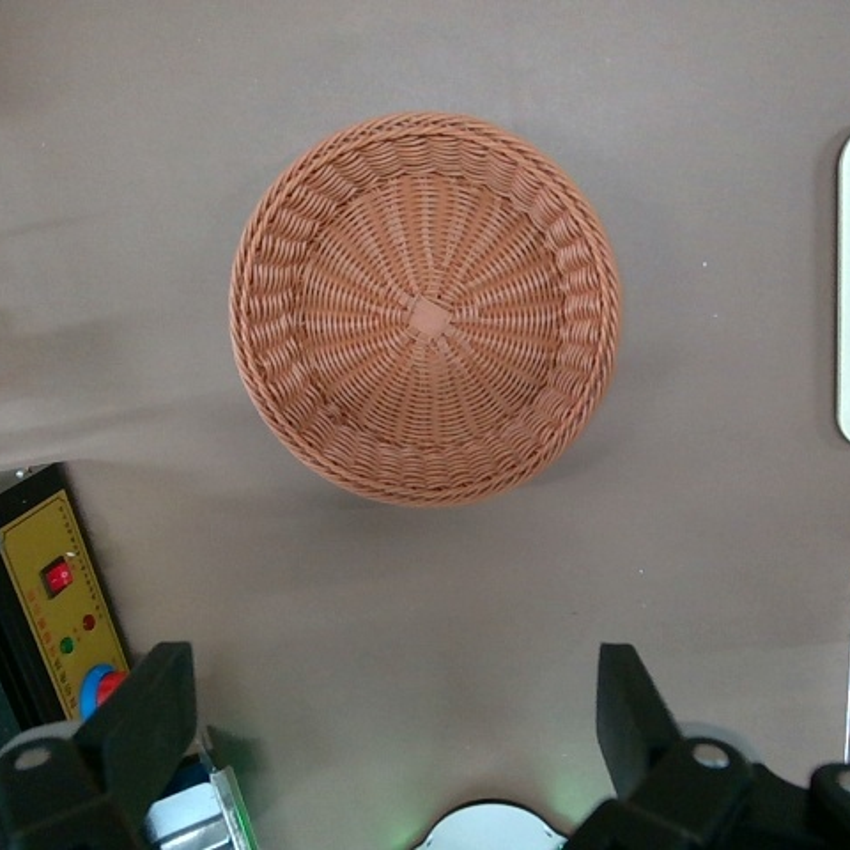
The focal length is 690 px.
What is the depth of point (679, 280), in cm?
55.5
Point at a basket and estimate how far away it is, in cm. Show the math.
Pixel: (425, 296)
Endpoints: (425, 114), (425, 505)
Apparent size = 505 - 114 = 391 px
Actual size ~ 28.9 cm
Distance from the camera = focal length * actual size / apparent size = 690 * 28.9 / 391 = 51.0 cm
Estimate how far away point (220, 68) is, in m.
0.52
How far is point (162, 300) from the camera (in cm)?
56.7
